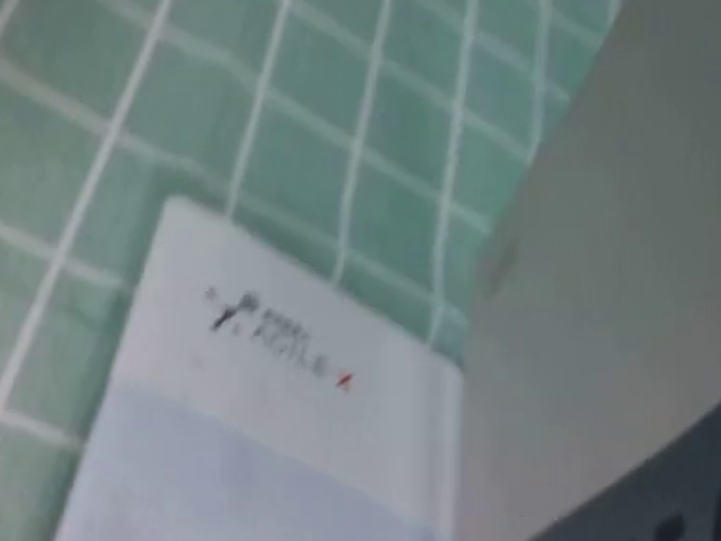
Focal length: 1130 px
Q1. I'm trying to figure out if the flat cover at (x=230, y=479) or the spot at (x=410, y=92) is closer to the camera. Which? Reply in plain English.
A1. The flat cover at (x=230, y=479) is in front.

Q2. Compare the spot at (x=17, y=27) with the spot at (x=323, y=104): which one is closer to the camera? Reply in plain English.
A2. The spot at (x=17, y=27).

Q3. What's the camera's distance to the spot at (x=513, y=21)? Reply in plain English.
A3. Its depth is about 54.9cm.

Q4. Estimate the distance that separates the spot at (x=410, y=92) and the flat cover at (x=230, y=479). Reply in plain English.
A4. I get 21.3cm.

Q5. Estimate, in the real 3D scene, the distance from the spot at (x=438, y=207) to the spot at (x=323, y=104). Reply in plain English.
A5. I get 6.2cm.

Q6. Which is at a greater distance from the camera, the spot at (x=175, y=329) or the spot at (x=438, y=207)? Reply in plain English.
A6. The spot at (x=438, y=207) is more distant.

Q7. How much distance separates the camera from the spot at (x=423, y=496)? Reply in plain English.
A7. 36.5cm.

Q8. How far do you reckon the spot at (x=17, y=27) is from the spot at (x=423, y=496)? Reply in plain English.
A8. ~19.9cm

